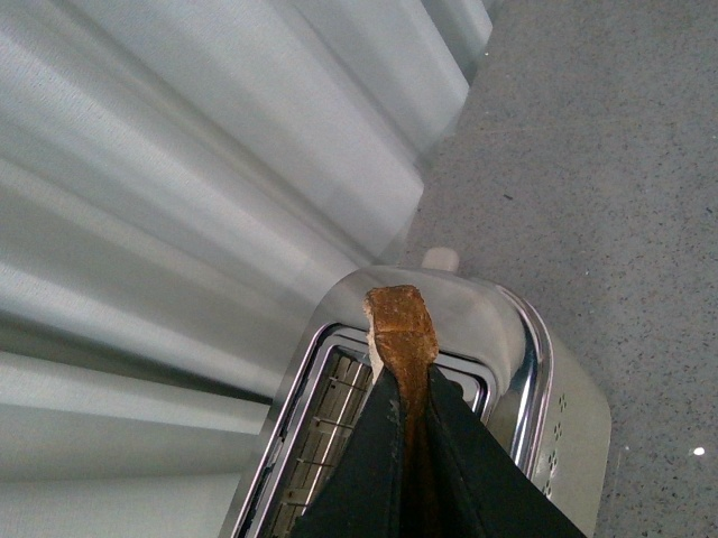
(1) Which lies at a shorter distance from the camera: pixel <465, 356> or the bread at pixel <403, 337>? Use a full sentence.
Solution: Between pixel <465, 356> and the bread at pixel <403, 337>, the one closer to the camera is the bread at pixel <403, 337>.
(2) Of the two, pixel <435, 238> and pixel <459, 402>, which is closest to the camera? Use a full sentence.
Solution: Comparing how far pixel <435, 238> and pixel <459, 402> are from the camera, the nearer is pixel <459, 402>.
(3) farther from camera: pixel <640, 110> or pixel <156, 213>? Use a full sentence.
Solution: Of the pair pixel <640, 110> and pixel <156, 213>, the one farther out is pixel <640, 110>.
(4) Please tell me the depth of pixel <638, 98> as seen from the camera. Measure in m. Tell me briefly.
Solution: The distance between the lens and pixel <638, 98> is 0.415 metres.
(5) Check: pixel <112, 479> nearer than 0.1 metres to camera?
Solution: no
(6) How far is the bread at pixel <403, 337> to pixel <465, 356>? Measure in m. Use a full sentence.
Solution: Between the bread at pixel <403, 337> and pixel <465, 356>, the distance is 0.122 metres.
